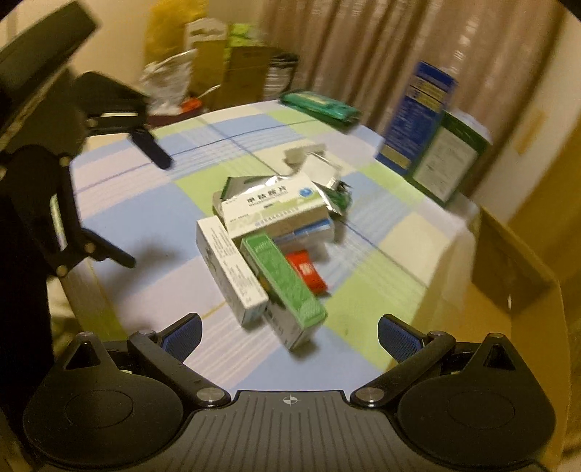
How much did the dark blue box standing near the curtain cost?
Can't tell from the photo
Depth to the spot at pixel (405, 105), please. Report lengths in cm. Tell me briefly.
About 50.0 cm from the camera.
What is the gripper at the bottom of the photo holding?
Nothing, it's empty
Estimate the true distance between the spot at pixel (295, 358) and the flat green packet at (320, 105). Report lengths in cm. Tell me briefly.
It's about 65.1 cm.
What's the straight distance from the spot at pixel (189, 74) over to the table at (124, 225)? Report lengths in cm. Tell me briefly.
Best guess: 108.9 cm.
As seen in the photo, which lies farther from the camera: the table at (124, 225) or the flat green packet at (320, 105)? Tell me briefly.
The flat green packet is the farther one.
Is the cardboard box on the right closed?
No, the cardboard box on the right is open at the top.
